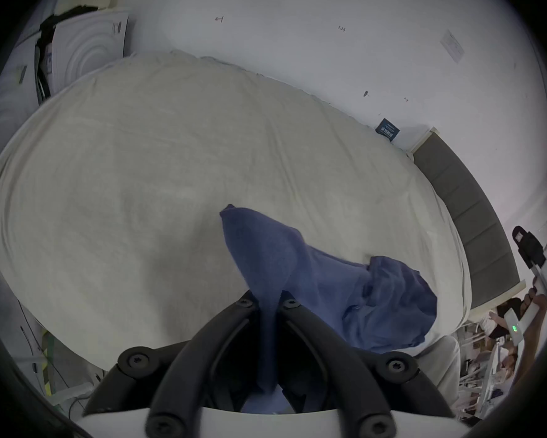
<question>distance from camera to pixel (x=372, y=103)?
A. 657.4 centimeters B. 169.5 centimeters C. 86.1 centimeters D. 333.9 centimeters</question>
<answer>C</answer>
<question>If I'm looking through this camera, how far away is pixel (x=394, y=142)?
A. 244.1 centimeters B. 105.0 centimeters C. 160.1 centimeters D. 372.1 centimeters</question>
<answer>B</answer>
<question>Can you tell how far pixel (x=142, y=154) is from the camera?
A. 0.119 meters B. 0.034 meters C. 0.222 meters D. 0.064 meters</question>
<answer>C</answer>
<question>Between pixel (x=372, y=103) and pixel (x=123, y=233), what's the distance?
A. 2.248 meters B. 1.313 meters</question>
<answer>B</answer>
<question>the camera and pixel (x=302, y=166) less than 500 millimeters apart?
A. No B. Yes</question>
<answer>B</answer>
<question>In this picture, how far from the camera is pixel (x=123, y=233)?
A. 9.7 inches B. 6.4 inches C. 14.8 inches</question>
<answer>B</answer>
